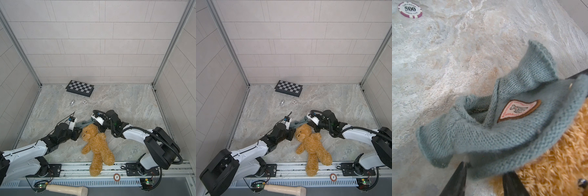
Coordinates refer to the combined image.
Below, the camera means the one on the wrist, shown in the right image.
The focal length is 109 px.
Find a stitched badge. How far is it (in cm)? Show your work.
Pixel: (518, 110)
Endpoints: (502, 111), (539, 104)
Size in the image = √((539 - 502)² + (111 - 104)²) = 38 px
Actual size ≈ 3.4 cm
Depth = focal length × actual size / size in the image = 109 × 3.4 / 38 = 9.8 cm
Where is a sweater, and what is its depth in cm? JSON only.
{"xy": [502, 135], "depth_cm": 7.9}
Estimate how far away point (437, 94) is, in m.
0.169
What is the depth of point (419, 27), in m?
0.207
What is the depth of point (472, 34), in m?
0.247
